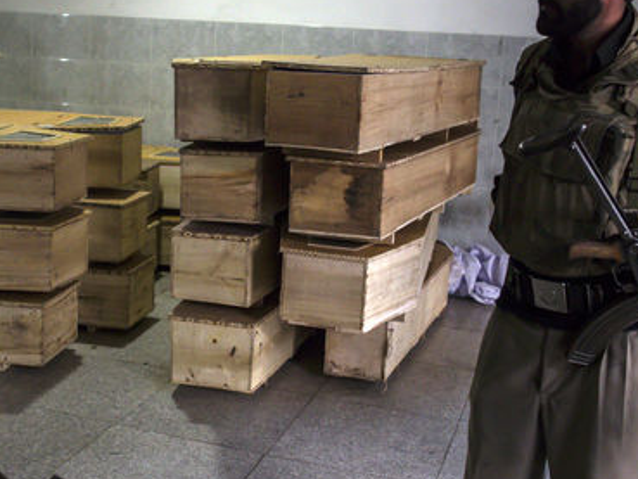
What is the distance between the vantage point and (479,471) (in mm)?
2318

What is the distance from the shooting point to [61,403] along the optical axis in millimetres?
3874

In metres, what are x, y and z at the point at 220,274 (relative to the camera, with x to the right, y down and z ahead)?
(-0.45, 0.15, 3.88)

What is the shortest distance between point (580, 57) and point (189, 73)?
1.99m

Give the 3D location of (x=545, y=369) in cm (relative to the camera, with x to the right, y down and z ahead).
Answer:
(56, 32, 219)

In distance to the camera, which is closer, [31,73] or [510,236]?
[510,236]

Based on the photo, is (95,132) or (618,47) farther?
(95,132)

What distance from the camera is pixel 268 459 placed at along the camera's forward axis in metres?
3.49

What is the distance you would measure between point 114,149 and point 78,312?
3.04ft

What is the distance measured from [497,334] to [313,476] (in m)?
1.34

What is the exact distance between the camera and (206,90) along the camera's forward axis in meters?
3.73

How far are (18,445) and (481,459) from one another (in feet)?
6.62

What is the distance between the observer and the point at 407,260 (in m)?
4.05

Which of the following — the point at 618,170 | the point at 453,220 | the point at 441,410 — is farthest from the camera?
the point at 453,220

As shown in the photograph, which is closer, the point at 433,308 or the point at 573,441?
the point at 573,441

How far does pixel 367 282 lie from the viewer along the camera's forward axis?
3.71 metres

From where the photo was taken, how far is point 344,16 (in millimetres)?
6213

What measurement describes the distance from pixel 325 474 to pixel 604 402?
153 centimetres

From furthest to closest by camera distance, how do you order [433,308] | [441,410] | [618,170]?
[433,308] > [441,410] > [618,170]

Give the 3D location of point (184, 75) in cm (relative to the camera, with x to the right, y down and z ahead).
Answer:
(-59, -72, 377)

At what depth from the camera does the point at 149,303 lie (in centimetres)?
507

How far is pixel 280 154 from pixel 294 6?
2.68 meters

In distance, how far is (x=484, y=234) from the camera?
630cm
